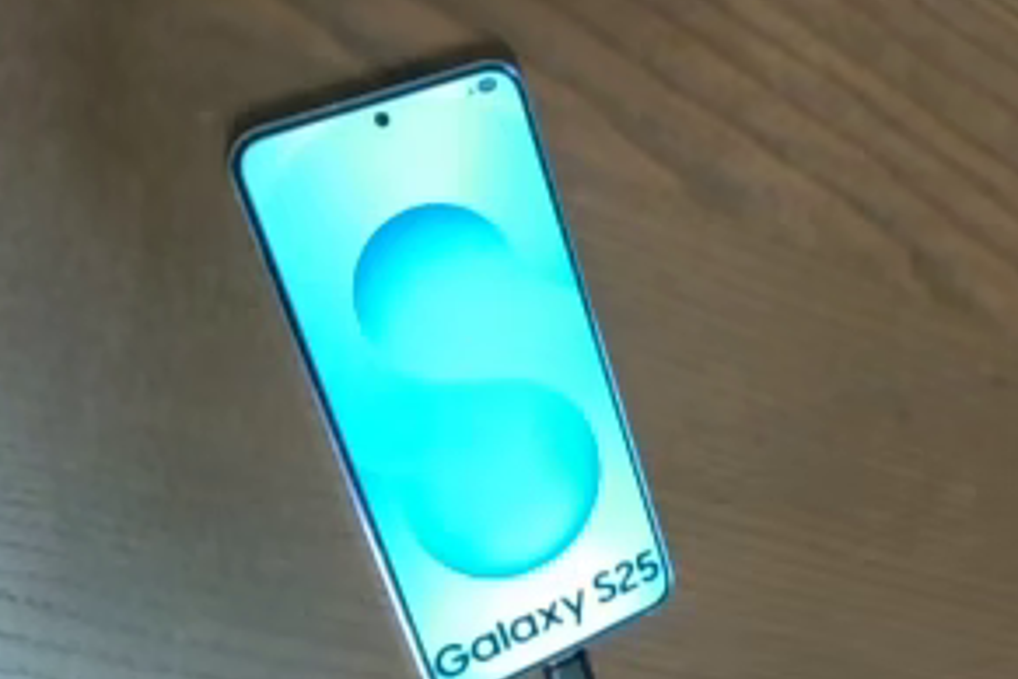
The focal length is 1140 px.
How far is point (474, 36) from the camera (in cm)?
26.8
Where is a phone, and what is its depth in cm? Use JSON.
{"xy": [397, 190], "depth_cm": 25.6}
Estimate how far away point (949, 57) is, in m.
0.333
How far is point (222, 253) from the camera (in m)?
0.249
